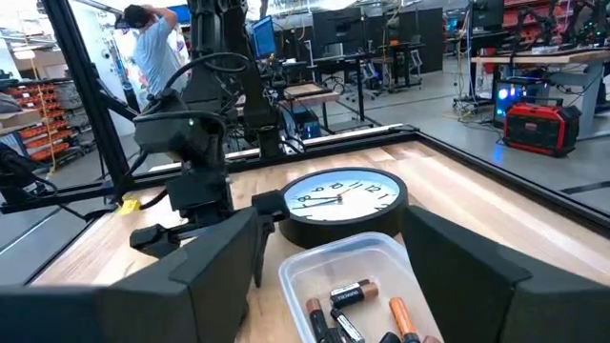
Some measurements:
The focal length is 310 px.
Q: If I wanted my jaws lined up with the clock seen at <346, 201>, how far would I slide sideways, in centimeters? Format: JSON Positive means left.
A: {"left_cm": -4.9}
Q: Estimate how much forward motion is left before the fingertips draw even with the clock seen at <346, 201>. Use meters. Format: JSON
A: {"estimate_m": 0.321}
